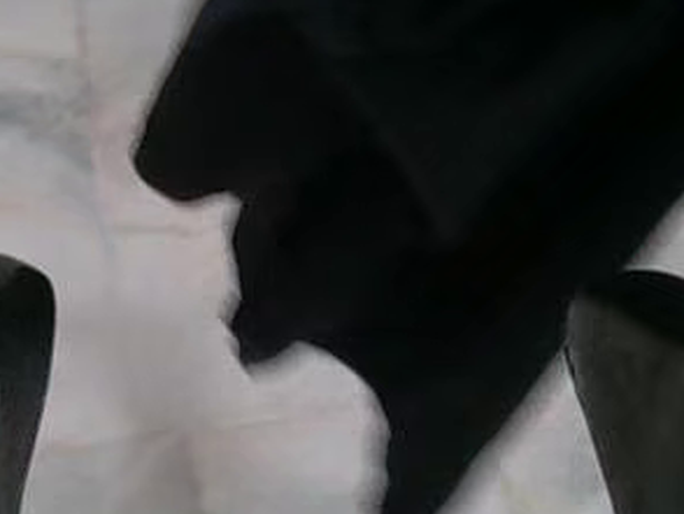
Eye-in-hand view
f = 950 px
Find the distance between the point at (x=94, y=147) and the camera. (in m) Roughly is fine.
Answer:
0.84 m.
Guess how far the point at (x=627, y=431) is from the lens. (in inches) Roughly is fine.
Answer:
4 in.
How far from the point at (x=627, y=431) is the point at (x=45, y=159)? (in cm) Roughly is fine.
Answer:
79 cm.
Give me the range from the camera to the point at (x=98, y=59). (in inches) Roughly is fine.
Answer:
35 in.
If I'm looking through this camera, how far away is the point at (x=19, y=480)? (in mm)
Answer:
82 mm.
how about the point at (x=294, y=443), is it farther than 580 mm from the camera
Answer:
Yes.
